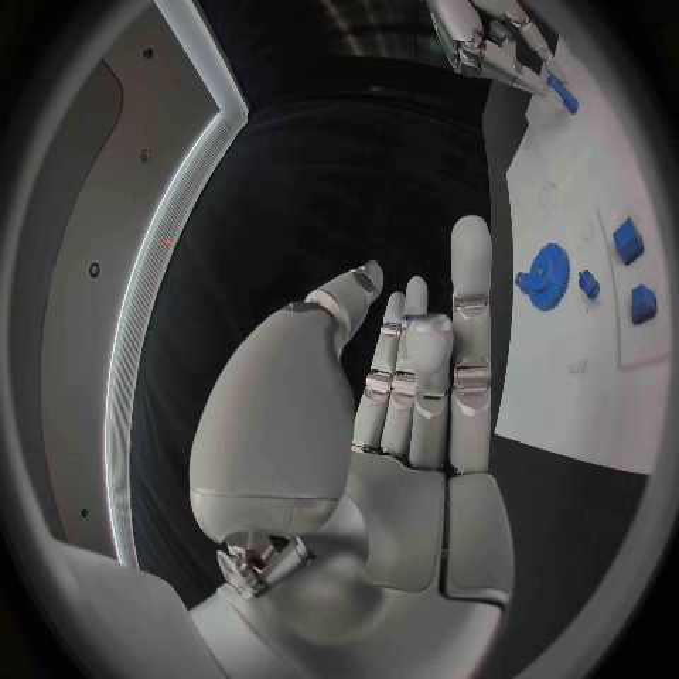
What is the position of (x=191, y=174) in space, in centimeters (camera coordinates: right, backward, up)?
(-115.4, -99.0, 101.6)

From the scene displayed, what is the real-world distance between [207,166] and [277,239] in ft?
3.838

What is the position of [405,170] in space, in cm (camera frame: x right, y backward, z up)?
(24.7, -60.8, 52.6)

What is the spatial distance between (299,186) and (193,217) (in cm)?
94.0

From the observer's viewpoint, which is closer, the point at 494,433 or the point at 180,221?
the point at 494,433

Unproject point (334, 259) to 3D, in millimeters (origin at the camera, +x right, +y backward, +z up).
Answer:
(-24, -620, 214)

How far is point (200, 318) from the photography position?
775 millimetres

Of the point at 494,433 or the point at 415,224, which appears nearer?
the point at 494,433

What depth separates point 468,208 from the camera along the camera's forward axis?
0.560 m

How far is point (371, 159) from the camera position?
0.657 m

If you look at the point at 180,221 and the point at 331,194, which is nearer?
the point at 331,194

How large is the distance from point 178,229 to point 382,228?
4.949 ft

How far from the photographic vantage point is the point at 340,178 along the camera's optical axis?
2.221 feet

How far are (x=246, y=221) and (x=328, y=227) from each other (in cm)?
45.0

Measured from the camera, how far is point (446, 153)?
0.599 meters

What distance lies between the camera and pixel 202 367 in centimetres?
72.0

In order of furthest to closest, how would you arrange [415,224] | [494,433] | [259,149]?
1. [259,149]
2. [415,224]
3. [494,433]

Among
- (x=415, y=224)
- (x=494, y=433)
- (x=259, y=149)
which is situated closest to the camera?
(x=494, y=433)

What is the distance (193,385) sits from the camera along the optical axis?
0.727 metres

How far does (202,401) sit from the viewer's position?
2.260 ft

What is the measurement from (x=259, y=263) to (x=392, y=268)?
51.3cm

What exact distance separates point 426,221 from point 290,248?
0.500m

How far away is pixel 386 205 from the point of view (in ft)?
1.975
